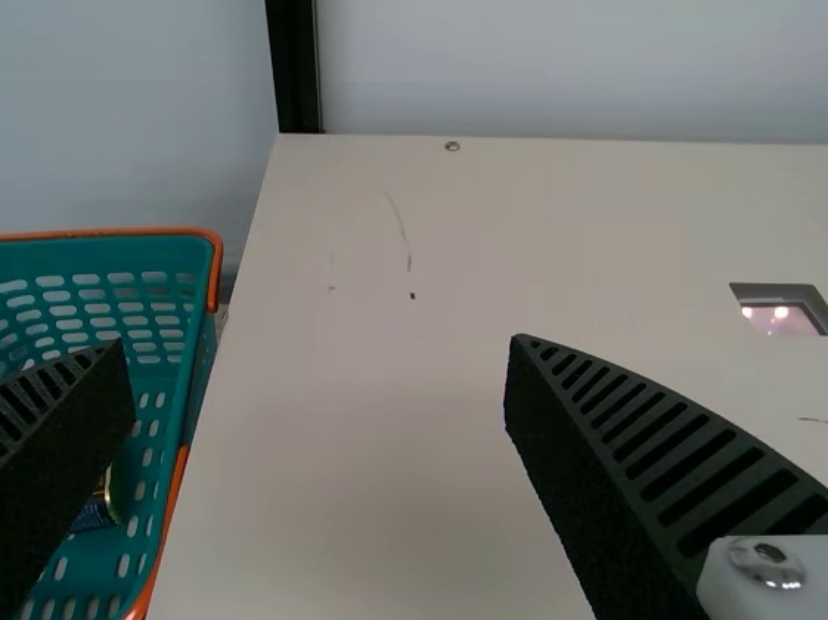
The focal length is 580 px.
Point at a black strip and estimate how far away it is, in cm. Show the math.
Location: (288, 28)
Opposite edges: (272, 67), (318, 64)
Apparent size = sqrt((318 - 272)**2 + (67 - 64)**2) = 46 px
Real size ~ 4.0 cm
Depth = focal length * real size / apparent size = 580 * 4.0 / 46 = 50.4 cm
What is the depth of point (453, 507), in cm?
30.5
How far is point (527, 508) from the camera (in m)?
0.304
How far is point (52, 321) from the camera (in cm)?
57.6
